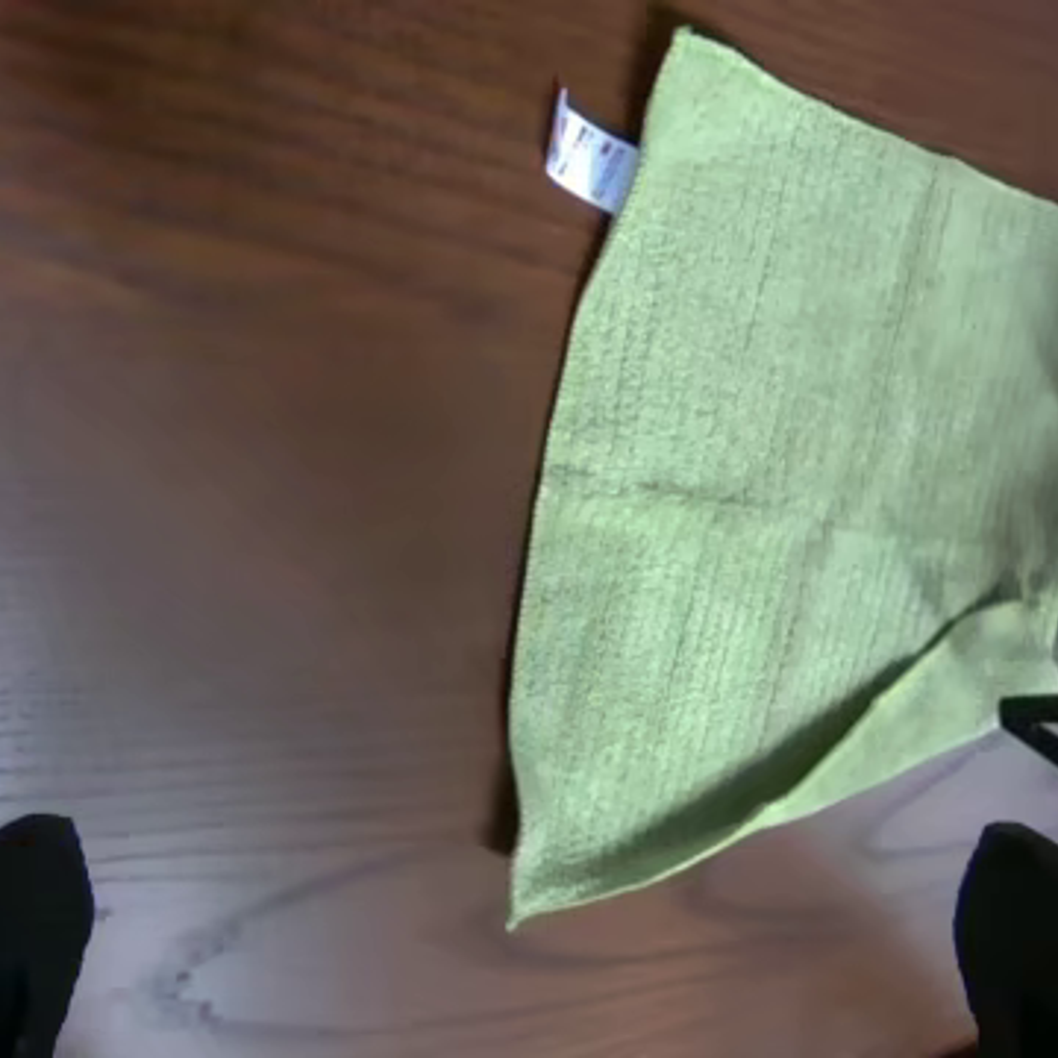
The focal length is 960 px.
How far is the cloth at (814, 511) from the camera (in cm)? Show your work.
True size ≈ 29.4 cm
Opposite edges: (701, 855), (932, 154)
Size in the image = sqrt((932 - 701)^2 + (855 - 154)^2) = 738 px
Depth = focal length * true size / size in the image = 960 * 29.4 / 738 = 38.2 cm
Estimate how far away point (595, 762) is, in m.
0.361
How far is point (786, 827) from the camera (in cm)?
42.2
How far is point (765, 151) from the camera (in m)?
0.336
